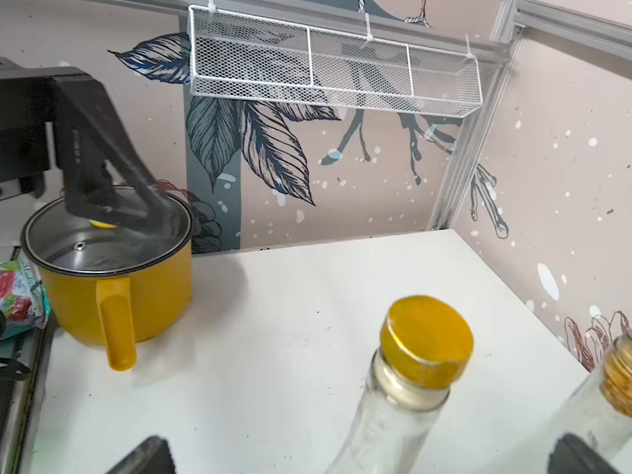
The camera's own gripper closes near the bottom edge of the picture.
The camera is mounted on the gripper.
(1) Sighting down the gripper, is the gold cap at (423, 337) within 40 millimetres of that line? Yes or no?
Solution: yes
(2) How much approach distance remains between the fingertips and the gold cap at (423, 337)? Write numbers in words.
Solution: thirty-one millimetres
